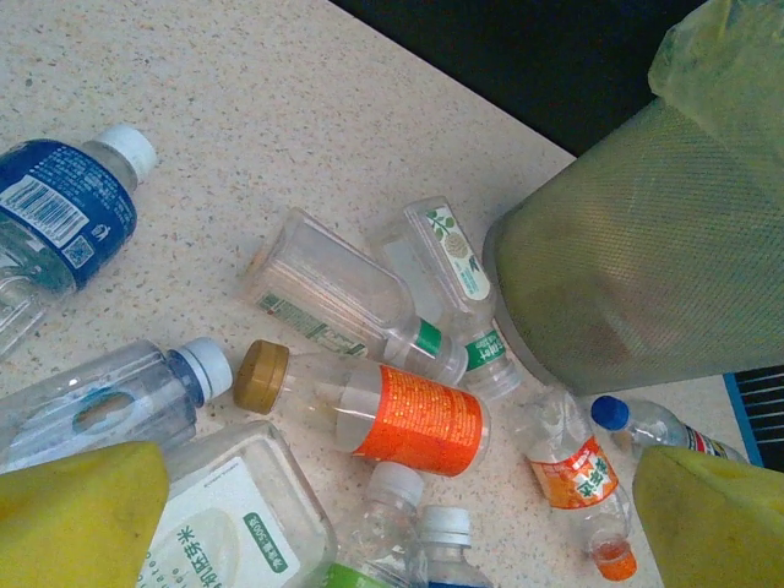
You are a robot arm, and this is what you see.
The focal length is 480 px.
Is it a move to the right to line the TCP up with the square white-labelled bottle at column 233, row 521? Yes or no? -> no
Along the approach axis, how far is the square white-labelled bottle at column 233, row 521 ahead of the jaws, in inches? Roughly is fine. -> 3
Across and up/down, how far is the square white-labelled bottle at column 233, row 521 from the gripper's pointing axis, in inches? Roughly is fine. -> left by 3 / down by 4
